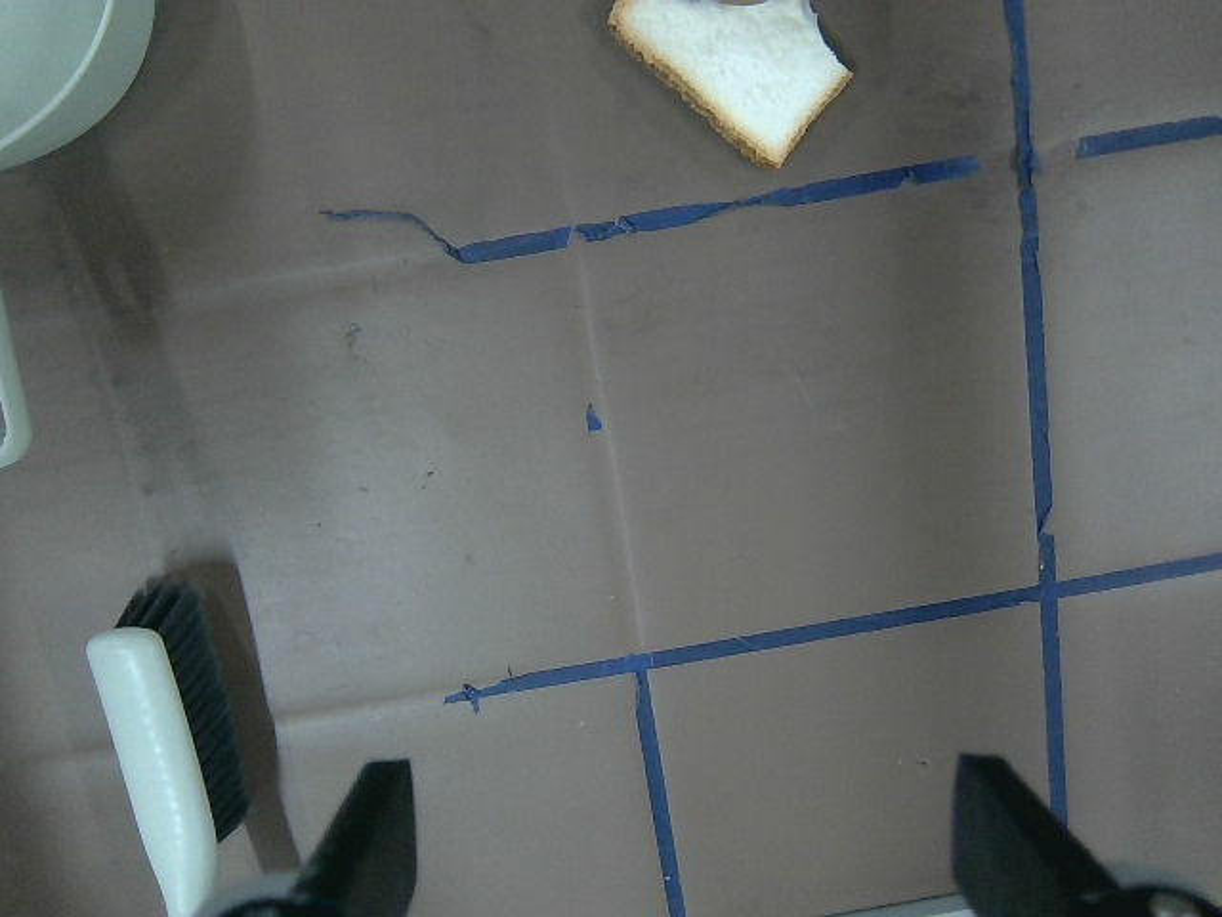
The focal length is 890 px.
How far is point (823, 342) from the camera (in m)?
0.47
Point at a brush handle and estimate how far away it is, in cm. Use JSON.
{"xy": [146, 717], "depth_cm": 44.0}
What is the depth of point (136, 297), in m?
0.45
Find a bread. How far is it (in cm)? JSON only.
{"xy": [757, 67], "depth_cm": 42.6}
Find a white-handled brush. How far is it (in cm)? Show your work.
Position in the image: (155, 667)
Edge pixels: (135, 596), (213, 878)
Size in the image = sqrt((213 - 135)^2 + (878 - 596)^2) = 293 px
True size: about 15.5 cm
Distance from the camera = focal length * true size / size in the image = 890 * 15.5 / 293 = 47.1 cm
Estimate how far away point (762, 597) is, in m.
0.50
